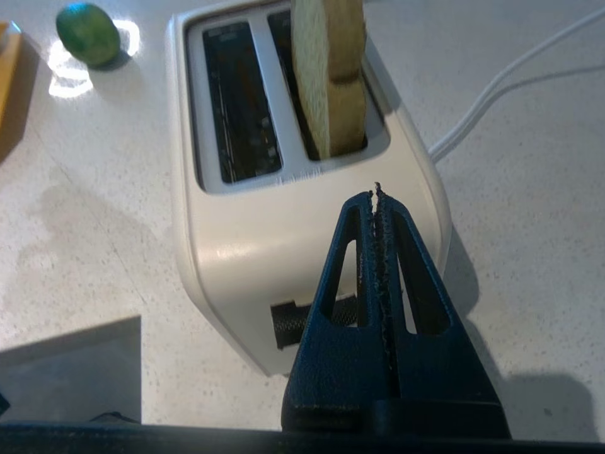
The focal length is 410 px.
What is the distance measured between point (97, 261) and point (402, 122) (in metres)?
0.307

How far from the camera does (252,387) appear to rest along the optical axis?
0.305 meters

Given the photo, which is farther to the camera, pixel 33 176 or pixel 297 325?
pixel 33 176

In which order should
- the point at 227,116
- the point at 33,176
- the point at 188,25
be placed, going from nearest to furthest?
the point at 227,116 < the point at 188,25 < the point at 33,176

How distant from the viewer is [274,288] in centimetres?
17.6

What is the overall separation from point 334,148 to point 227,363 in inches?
7.95

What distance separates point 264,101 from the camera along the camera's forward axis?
0.735ft

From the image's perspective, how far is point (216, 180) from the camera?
197mm

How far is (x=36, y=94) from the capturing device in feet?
1.679

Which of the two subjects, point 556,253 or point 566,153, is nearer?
point 556,253

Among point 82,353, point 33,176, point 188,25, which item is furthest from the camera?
point 33,176

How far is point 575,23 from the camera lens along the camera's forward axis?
1.499ft

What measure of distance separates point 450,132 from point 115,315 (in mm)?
348

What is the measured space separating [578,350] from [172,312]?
12.46 inches

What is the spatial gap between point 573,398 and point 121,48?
1.989ft

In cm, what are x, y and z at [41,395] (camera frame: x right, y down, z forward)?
(-20.9, 13.5, 34.1)

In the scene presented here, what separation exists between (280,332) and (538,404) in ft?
0.701

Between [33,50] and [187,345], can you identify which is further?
[33,50]

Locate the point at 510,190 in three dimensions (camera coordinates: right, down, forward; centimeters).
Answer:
(19.0, -3.4, 35.8)

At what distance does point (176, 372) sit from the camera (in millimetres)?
319

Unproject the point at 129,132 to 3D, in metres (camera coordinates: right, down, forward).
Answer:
(-0.187, -0.103, 0.458)

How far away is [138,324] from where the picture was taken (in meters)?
0.352

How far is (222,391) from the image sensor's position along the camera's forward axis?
1.007ft
